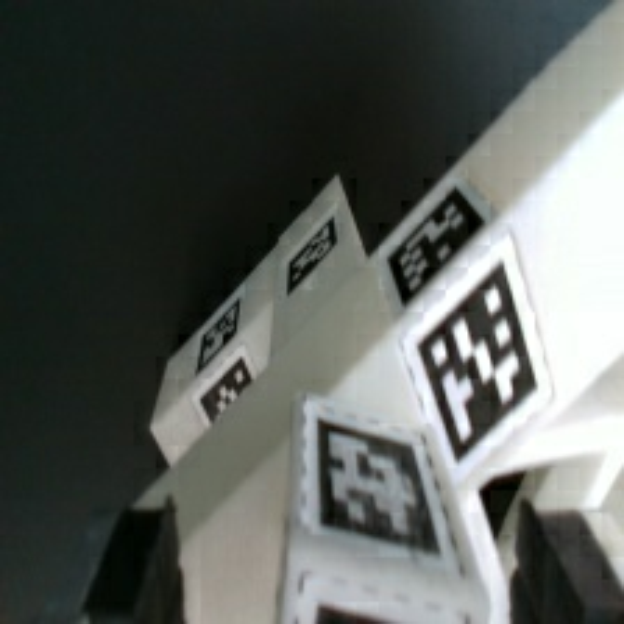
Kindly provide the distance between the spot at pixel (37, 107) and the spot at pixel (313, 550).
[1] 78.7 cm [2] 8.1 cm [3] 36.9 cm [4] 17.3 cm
[4]
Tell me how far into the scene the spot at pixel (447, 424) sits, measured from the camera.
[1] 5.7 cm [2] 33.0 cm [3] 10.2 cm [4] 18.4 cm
[3]
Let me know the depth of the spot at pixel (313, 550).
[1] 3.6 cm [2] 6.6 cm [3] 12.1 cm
[2]
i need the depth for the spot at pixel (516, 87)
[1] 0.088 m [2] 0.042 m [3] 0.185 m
[3]
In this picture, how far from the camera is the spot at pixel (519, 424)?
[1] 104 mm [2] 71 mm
[1]
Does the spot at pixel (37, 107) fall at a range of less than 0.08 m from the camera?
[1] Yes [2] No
[2]
